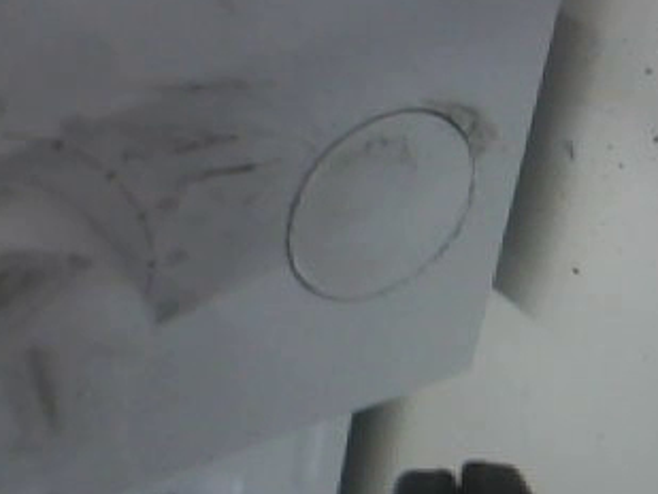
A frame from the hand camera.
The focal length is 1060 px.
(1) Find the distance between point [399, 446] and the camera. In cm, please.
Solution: 27.3
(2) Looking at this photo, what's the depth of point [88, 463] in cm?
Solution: 16.7
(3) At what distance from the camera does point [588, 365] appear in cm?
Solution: 20.3
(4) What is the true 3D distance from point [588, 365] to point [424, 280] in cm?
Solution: 4.3
